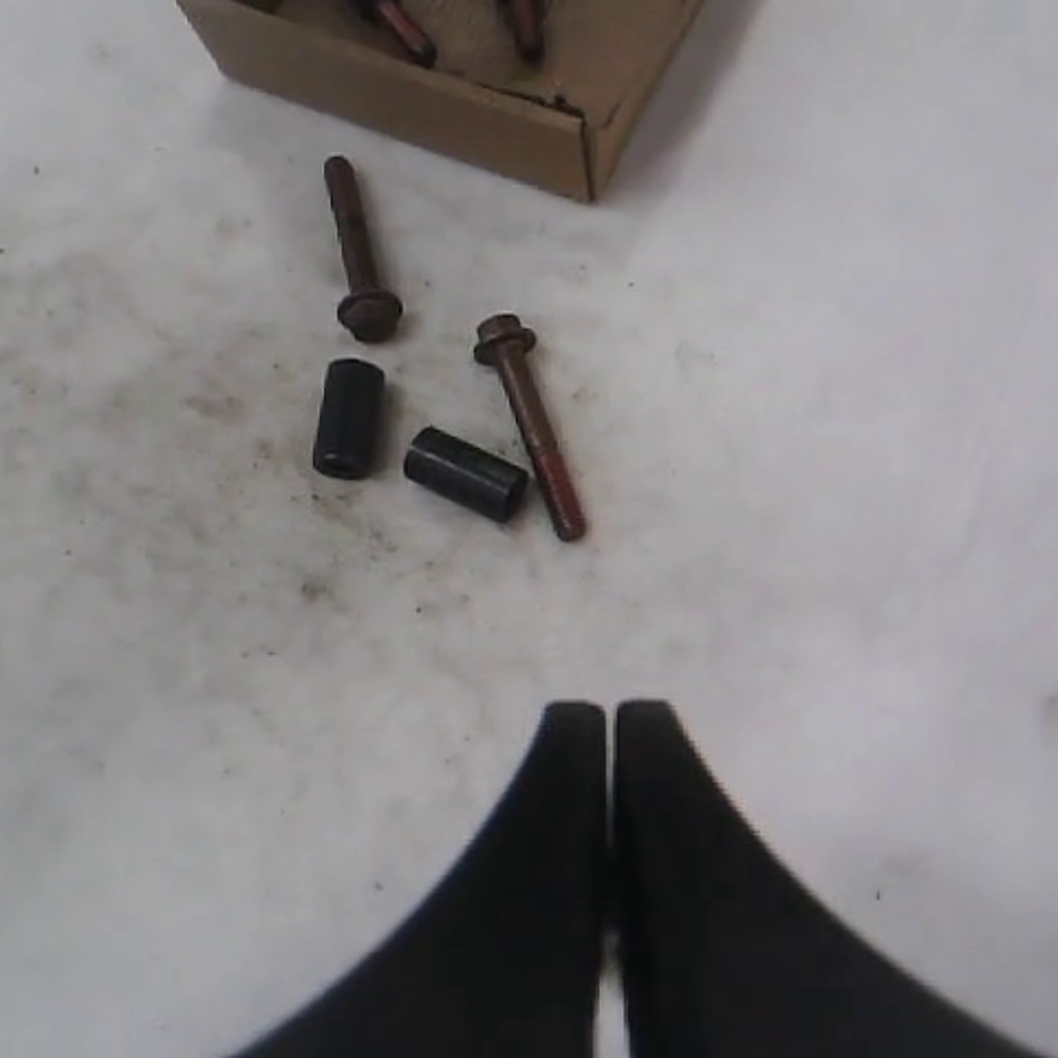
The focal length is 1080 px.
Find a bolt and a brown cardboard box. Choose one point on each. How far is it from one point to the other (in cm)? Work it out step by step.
Bolt: pixel (505, 342), depth ≈ 33.9 cm
Brown cardboard box: pixel (549, 126), depth ≈ 33.9 cm
Difference across the image ≈ 6.9 cm
Depth difference = 33.9 - 33.9 = 0.0 cm
Straight-line distance = sqrt(difference across the image^2 + depth difference^2) = sqrt(6.9^2 + 0.0^2) = 6.9 cm
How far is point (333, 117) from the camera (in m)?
0.391
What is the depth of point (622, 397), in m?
0.344
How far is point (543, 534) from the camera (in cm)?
32.7
